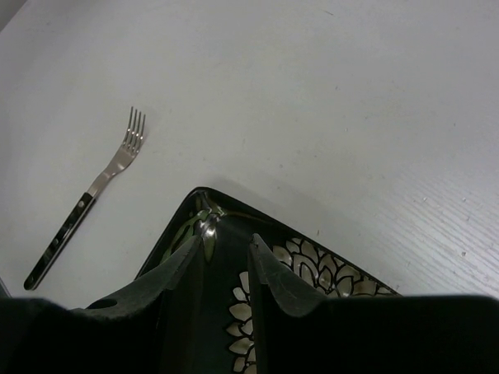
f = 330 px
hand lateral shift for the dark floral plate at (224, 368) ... left by 0.004 metres
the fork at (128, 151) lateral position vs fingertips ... left by 0.106 metres
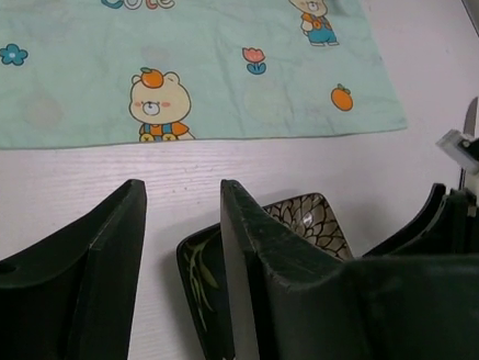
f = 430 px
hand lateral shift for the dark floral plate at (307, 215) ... right by 0.125 metres
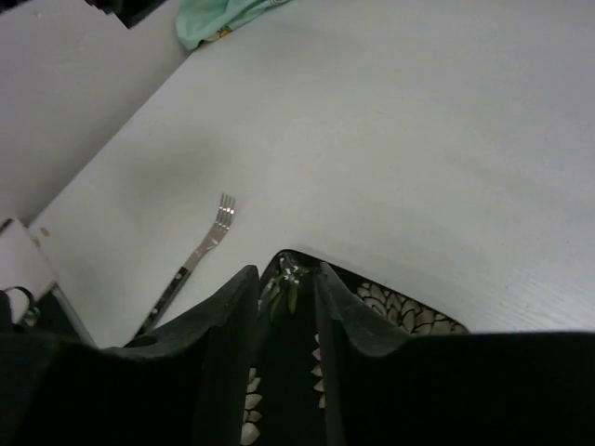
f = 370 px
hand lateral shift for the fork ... left by 0.089 metres
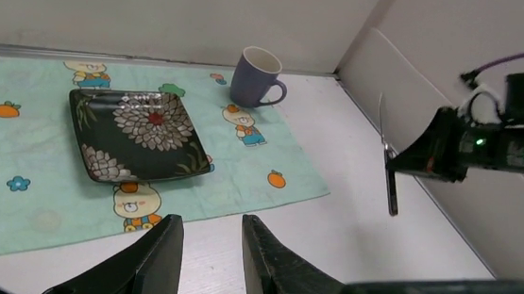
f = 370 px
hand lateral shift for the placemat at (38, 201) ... left by 0.234 metres
